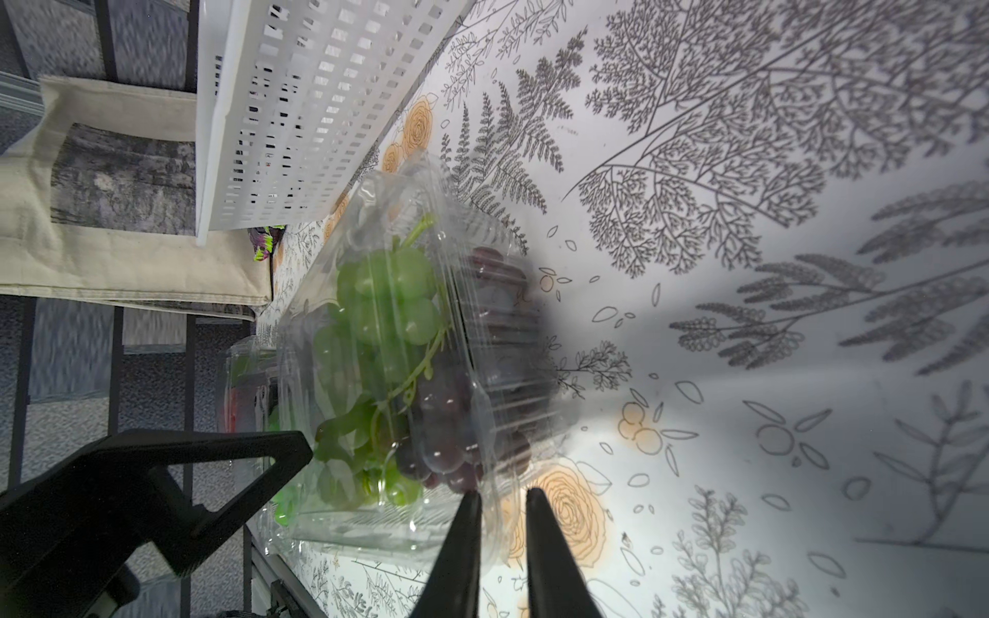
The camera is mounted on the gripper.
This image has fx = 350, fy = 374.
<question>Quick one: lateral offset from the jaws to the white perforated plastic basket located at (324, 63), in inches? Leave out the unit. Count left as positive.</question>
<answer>3.9</answer>
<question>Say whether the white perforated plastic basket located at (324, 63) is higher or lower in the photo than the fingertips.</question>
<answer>higher</answer>
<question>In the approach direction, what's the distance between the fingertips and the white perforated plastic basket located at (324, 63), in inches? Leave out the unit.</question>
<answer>6.7</answer>
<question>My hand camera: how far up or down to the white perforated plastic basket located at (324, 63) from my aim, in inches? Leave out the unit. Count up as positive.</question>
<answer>4.6</answer>
